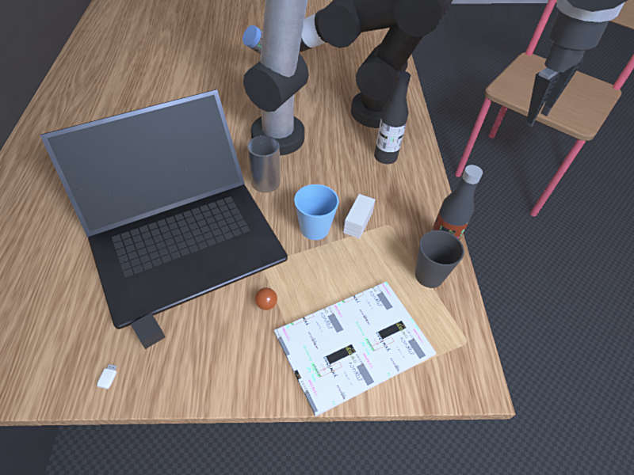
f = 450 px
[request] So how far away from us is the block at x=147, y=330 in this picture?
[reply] 78.7 cm.
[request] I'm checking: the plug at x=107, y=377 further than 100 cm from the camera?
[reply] No.
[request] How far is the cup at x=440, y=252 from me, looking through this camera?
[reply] 90.3 cm.
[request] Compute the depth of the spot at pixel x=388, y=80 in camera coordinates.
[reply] 109.2 cm.
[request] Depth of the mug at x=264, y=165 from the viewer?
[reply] 97.5 cm.
